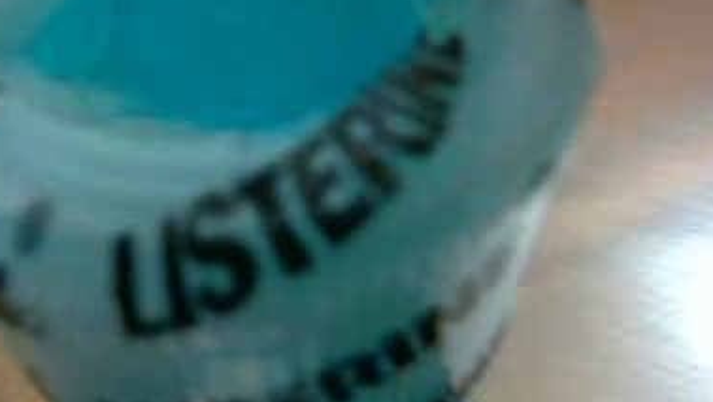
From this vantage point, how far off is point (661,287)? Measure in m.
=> 0.186 m
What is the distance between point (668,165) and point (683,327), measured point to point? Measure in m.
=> 0.049 m
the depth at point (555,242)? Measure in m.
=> 0.196 m
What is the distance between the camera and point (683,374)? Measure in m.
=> 0.193 m
